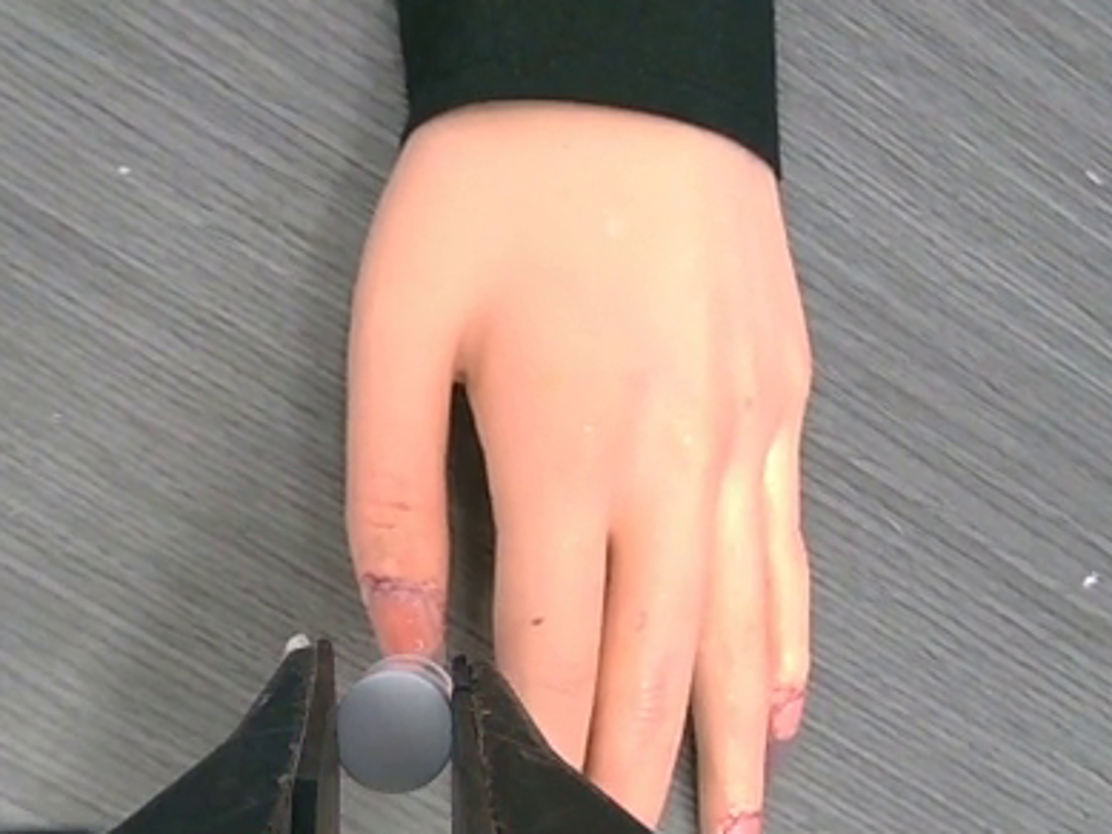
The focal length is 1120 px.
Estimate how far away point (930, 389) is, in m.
0.237
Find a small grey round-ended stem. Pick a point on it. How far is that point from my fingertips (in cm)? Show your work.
Where the fingertips would meet: at (403, 691), depth: about 14.9 cm
Small grey round-ended stem: at (398, 712), depth: about 13.5 cm
Ahead = object depth - fingertip depth = 13.5 - 14.9 = -1.4 cm
Right of the fingertips: about 0.0 cm
Down from the fingertips: about 0.1 cm
Distance = sqrt(ahead^2 + right^2 + down^2) = sqrt((-1.4)^2 + 0.0^2 + 0.1^2) = 1.4 cm
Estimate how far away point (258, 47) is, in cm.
21.6
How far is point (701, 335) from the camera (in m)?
0.185
